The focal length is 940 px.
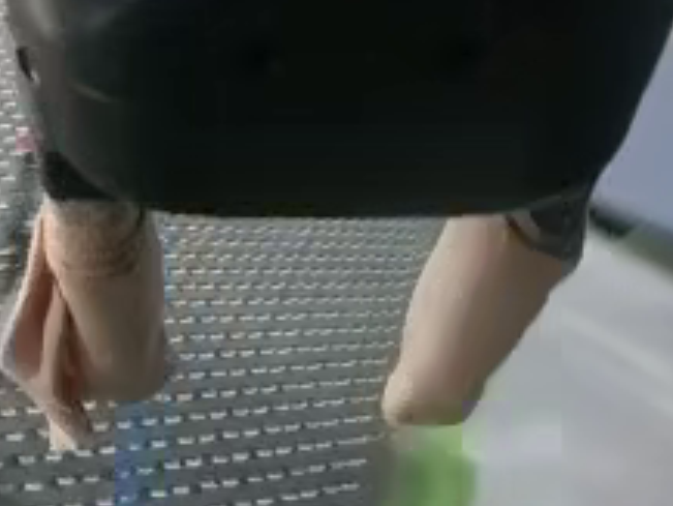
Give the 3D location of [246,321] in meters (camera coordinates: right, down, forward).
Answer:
(-0.054, 0.041, 0.562)

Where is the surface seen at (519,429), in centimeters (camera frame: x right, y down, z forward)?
(11.7, 11.4, 61.4)

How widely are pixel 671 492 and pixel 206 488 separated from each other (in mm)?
357

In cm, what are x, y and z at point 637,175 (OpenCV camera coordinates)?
(30.3, -7.7, 100.3)

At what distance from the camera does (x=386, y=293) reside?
2.184 feet

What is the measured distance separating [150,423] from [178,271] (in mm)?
133

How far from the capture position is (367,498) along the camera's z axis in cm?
49.3

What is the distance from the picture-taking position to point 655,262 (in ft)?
3.169

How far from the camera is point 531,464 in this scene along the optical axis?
0.592 m

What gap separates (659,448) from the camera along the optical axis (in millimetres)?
691

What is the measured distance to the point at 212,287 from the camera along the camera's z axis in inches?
22.56

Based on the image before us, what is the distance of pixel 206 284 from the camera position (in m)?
0.573

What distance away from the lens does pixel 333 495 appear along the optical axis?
1.581 feet

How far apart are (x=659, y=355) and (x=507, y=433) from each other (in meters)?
0.262

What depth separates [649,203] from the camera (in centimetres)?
96.6

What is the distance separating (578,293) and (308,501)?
0.428m

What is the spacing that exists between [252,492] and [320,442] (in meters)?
0.065

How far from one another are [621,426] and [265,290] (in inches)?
11.10
